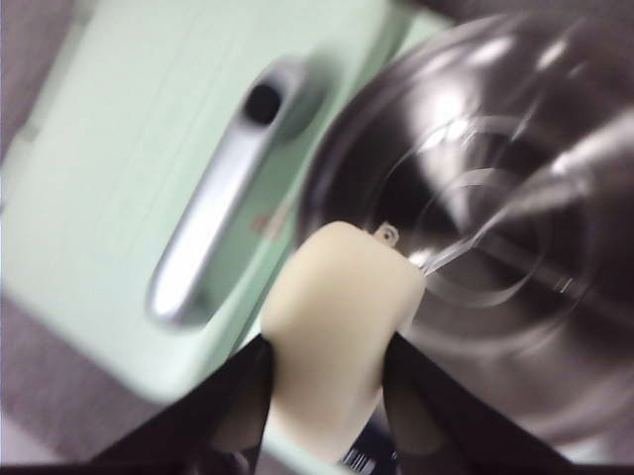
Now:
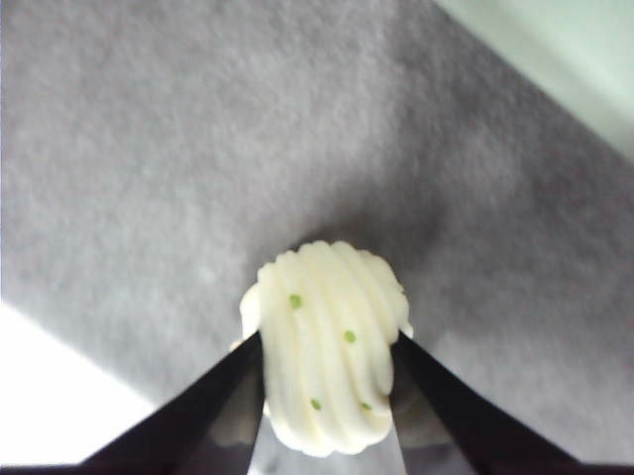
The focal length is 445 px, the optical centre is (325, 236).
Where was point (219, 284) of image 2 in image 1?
out of view
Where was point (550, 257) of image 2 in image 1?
out of view
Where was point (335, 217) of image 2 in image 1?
out of view
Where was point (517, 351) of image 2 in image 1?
out of view
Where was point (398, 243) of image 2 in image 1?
out of view
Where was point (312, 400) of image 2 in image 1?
out of view
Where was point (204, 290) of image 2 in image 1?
out of view
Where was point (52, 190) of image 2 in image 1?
out of view
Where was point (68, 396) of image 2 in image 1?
out of view
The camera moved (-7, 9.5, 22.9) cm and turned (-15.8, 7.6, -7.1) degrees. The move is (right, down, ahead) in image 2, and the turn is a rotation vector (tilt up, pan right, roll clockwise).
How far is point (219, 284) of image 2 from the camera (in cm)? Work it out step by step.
In image 1: out of view, so can't triangulate
Depth ≈ 14.0 cm
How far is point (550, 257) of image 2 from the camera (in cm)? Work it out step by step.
In image 1: out of view, so can't triangulate
Depth ≈ 12.6 cm
